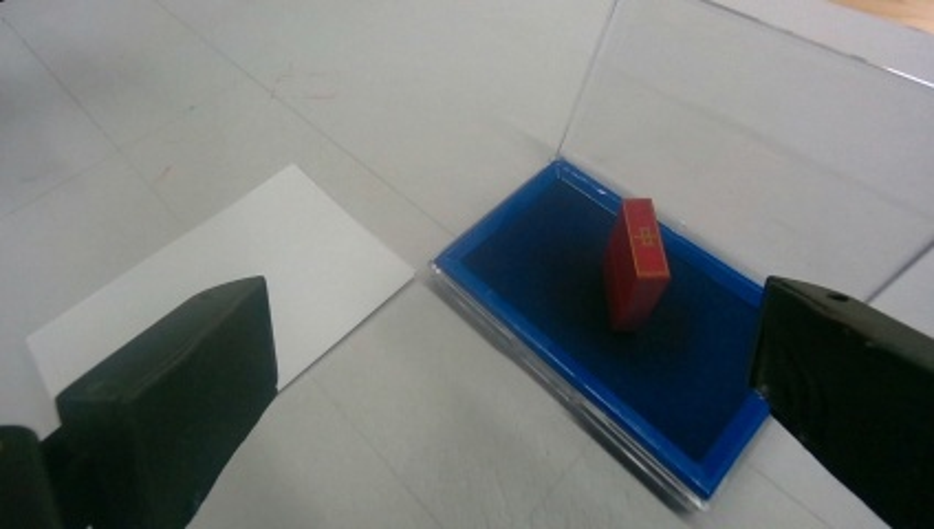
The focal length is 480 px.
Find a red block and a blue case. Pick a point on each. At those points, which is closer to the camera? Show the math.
Red block: pixel (635, 263), depth ≈ 15.1 cm
Blue case: pixel (551, 274), depth ≈ 20.0 cm
Comparison: 15.1 < 20.0
Closer: red block
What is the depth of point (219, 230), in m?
0.246
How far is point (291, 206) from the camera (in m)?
0.251
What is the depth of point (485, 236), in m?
0.212
